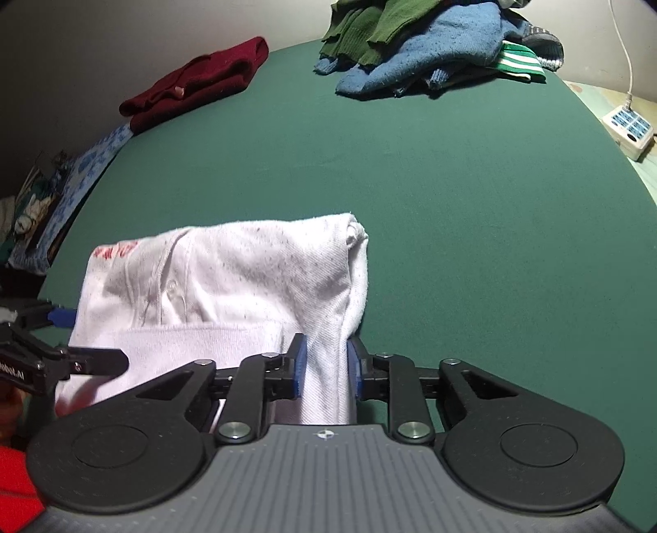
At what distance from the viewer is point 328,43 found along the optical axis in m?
0.39

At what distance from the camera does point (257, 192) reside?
27.0cm

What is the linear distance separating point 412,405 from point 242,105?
0.46 m

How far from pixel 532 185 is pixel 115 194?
0.53m

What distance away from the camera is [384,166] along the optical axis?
0.799 ft

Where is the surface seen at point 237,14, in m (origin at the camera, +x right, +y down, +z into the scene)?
(-0.194, -0.541, 0.463)

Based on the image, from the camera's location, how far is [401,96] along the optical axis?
0.30m

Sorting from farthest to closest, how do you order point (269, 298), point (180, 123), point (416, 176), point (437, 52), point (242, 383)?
1. point (180, 123)
2. point (437, 52)
3. point (416, 176)
4. point (269, 298)
5. point (242, 383)

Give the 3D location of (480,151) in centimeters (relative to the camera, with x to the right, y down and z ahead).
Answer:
(13.0, -10.0, 22.7)

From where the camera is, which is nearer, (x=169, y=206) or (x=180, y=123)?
(x=169, y=206)

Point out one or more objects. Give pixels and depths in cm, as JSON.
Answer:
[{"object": "maroon garment", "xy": [197, 85], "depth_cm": 42.6}, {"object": "partly folded white garment", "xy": [246, 267], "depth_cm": 17.5}, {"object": "green table", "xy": [451, 197], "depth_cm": 21.0}]

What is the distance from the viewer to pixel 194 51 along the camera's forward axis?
533 millimetres

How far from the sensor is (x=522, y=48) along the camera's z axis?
26.6cm

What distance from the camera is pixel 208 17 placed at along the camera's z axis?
1.515 ft

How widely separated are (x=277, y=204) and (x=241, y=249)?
0.09m

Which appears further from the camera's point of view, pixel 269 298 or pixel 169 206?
pixel 169 206

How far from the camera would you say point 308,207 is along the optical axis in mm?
241

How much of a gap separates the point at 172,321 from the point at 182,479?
15.4 centimetres
